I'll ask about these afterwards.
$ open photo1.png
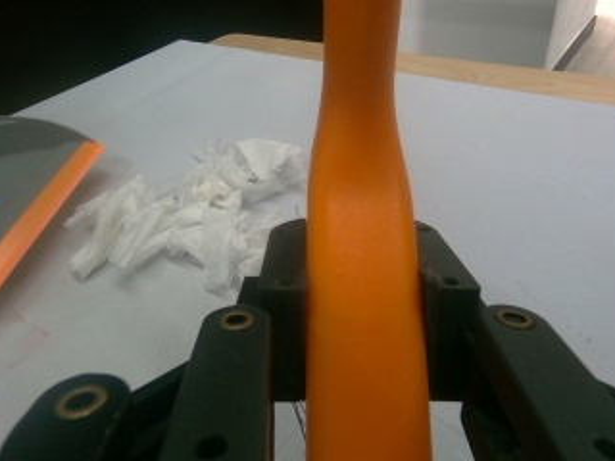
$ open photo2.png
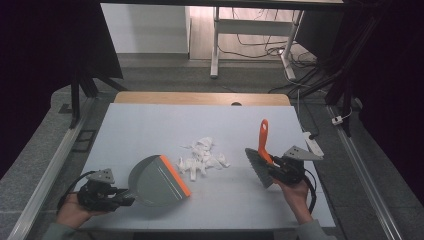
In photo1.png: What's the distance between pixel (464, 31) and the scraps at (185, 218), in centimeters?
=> about 168.5 cm
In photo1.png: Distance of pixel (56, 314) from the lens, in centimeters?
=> about 25.1 cm
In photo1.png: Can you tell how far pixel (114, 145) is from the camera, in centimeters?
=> about 41.2 cm
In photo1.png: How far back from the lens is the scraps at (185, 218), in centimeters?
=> about 27.2 cm
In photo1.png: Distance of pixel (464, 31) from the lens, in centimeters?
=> about 160.7 cm
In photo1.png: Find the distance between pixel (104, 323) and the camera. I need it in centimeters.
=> about 24.0 cm
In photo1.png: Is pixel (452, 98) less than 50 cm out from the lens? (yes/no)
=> yes
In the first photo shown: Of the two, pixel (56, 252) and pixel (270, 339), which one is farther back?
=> pixel (56, 252)
